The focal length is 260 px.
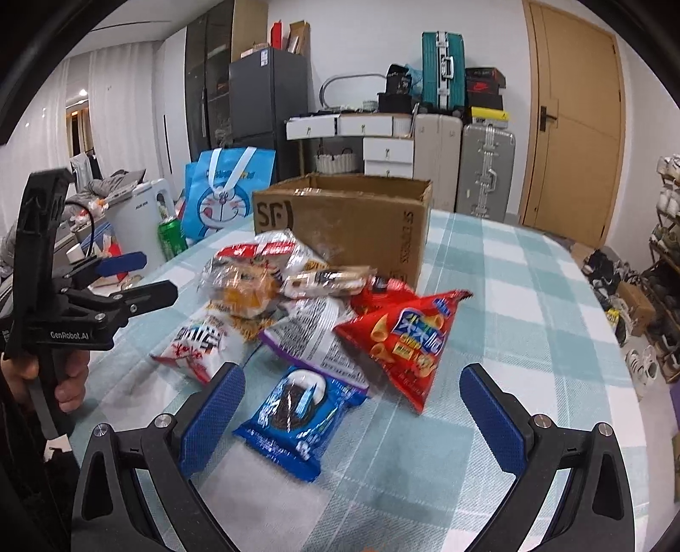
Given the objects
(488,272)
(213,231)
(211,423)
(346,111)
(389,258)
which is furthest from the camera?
(346,111)

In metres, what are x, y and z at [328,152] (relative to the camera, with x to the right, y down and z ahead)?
(-0.243, -1.454, 2.389)

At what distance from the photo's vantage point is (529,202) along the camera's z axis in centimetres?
218.4

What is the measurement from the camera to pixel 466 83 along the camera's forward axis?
138.3cm

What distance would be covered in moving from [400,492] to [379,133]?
87.17 inches

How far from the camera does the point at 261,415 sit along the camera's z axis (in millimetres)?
163

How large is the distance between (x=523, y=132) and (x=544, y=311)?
2637mm

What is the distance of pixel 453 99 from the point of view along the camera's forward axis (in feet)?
4.712

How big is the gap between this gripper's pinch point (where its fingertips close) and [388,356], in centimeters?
6.8

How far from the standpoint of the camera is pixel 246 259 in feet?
0.799

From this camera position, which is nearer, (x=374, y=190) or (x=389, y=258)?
(x=389, y=258)

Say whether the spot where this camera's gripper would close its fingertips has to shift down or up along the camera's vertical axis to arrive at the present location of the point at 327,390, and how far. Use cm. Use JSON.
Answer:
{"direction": "down", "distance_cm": 3.2}

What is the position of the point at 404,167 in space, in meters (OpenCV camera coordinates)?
(0.418, -1.020, 1.900)

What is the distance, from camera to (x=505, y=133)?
1.373 metres

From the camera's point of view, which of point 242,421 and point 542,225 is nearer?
point 242,421

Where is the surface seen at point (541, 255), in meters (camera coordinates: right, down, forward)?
(0.390, -0.080, 0.431)

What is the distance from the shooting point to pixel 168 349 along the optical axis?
0.580ft

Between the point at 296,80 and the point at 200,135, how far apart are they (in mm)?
1418

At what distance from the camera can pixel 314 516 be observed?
121 mm

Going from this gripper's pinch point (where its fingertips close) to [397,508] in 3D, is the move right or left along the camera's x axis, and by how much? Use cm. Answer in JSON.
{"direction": "right", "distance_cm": 2.8}

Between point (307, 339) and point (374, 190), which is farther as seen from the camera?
point (374, 190)

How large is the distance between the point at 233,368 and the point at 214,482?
0.398ft

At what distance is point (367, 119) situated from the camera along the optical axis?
178.2cm

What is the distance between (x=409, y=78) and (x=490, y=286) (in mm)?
2096

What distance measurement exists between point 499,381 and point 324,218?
0.253m

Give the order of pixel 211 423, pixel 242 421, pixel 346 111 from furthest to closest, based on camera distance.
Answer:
pixel 346 111 → pixel 242 421 → pixel 211 423

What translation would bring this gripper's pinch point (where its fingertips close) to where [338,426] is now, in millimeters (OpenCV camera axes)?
(-12, 61, 46)
